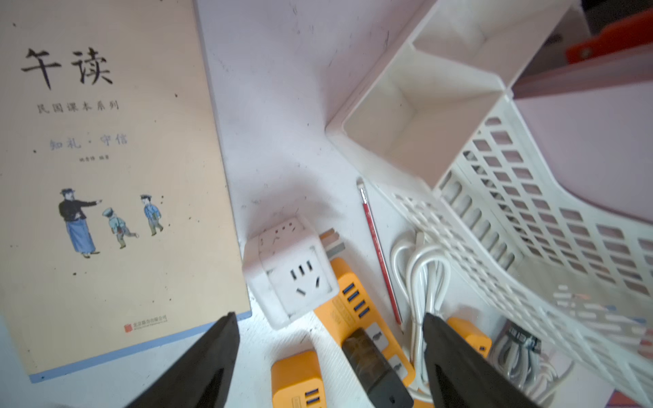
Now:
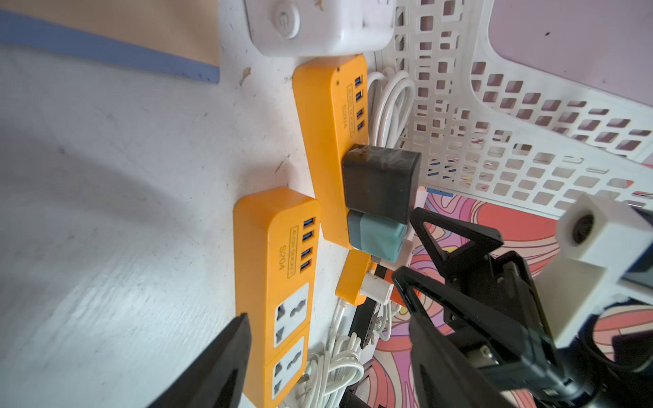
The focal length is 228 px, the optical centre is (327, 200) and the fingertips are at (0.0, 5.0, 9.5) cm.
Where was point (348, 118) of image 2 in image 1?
[341, 317]
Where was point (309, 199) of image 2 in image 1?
[307, 378]
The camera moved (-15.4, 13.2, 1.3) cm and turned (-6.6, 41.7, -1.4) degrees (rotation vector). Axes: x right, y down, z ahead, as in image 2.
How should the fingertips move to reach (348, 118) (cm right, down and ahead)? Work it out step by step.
Match in image 1: (341, 317)
Lens distortion: small
Corrected for the turn = (341, 317) rotated by (6.6, -41.7, 1.4) degrees = (149, 308)
Disparity in x = 149 − 348 = -199 px
Pixels from centre = 149 − 327 = -178 px
Depth = (focal length × move right − pixels from centre × move ahead) / disparity = (228 × (-15.4) − (-178) × 1.3) / (-199) = (-3511.2 − (-231.4)) / (-199) = -3279.8 / (-199) = 16.5 cm
Right of the camera ≈ 1.5 cm
Down from the camera ≈ -5.6 cm
From the fingertips = (right, down, depth) − fingertips = (1.5, -5.6, 16.5) − (0.0, 5.0, 9.5) = (1.5, -10.6, 7.0) cm
Between the fingers? no
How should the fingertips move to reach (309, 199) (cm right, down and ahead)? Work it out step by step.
Match in image 1: (307, 378)
Lens distortion: small
Corrected for the turn = (307, 378) rotated by (6.6, -41.7, 1.4) degrees = (93, 400)
Disparity in x = 93 − 309 = -216 px
Pixels from centre = 93 − 327 = -234 px
Depth = (focal length × move right − pixels from centre × move ahead) / disparity = (228 × (-15.4) − (-234) × 1.3) / (-216) = (-3511.2 − (-304.2)) / (-216) = -3207 / (-216) = 14.8 cm
Right of the camera = (x − centre x) × depth / focal length = (309 − 327) × 14.8 / 228 = -1.2 cm
Down from the camera = (y − centre y) × depth / focal length = (199 − 200) × 14.8 / 228 = -0.1 cm
From the fingertips = (right, down, depth) − fingertips = (-1.2, -0.1, 14.8) − (0.0, 5.0, 9.5) = (-1.2, -5.1, 5.3) cm
Between the fingers? no
